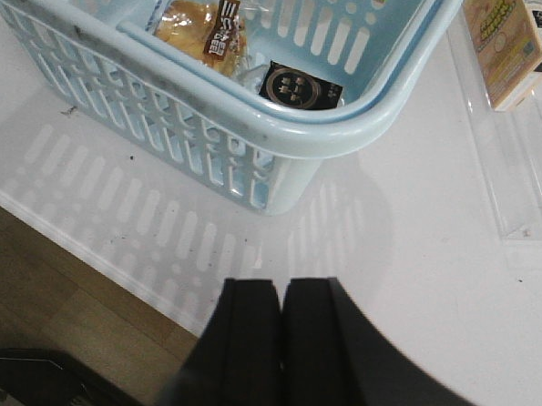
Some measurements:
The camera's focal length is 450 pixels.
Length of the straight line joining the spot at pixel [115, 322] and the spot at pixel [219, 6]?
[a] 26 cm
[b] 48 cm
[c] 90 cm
c
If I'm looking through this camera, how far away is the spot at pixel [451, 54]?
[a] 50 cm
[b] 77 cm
a
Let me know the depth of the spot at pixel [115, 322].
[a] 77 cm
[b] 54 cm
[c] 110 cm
c
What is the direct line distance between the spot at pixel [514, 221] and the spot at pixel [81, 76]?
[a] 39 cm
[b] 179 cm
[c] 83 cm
a
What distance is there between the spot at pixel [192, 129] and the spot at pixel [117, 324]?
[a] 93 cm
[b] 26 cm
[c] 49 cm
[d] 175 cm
a
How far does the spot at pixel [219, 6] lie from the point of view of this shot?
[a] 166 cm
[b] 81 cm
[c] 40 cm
c
